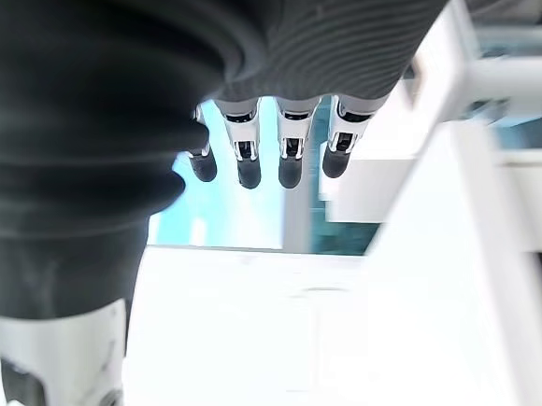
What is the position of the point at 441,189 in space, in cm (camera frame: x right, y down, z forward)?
(15.8, -1.2, 27.6)

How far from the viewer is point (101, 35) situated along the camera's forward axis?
0.039m

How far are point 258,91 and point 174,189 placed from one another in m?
0.033

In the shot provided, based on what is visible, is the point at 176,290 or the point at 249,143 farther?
the point at 176,290

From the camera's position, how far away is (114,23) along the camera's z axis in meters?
0.039

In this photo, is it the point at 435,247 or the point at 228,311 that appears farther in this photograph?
the point at 228,311

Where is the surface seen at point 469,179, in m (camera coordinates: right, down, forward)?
(0.173, -0.020, 0.261)

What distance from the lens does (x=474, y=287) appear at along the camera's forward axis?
0.223 meters

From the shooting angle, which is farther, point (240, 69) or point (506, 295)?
point (506, 295)

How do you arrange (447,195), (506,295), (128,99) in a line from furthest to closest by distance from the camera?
(447,195) → (506,295) → (128,99)

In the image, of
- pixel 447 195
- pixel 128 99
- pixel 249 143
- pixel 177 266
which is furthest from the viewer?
pixel 177 266

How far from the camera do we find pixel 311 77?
0.232 feet

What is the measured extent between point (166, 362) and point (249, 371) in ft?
0.727

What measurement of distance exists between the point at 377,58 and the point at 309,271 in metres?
0.768

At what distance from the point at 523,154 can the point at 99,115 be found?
0.392 meters

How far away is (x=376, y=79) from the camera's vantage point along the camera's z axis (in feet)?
0.239

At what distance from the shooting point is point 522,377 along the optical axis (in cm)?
19.1

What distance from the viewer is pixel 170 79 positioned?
0.048 m

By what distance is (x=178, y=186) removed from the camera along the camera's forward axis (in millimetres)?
62

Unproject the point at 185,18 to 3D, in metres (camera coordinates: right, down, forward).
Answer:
(-0.012, -0.026, 0.043)

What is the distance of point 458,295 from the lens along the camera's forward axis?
0.773 ft

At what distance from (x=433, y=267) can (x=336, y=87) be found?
10.48 inches

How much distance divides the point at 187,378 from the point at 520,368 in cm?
72.3
